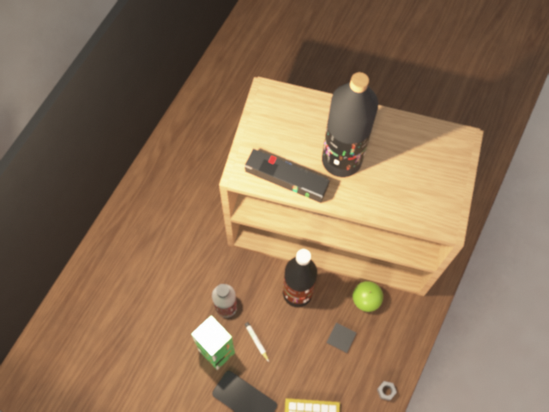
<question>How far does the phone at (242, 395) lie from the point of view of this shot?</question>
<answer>1.70 m</answer>
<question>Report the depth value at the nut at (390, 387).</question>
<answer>1.70 m</answer>
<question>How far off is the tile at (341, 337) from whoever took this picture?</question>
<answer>1.75 m</answer>
